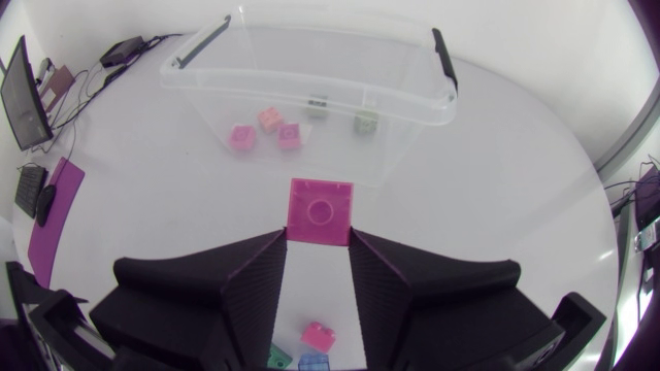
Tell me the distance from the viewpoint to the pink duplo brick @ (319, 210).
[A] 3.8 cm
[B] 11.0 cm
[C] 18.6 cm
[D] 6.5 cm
B
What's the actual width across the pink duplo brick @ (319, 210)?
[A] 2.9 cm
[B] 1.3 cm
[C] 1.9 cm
A
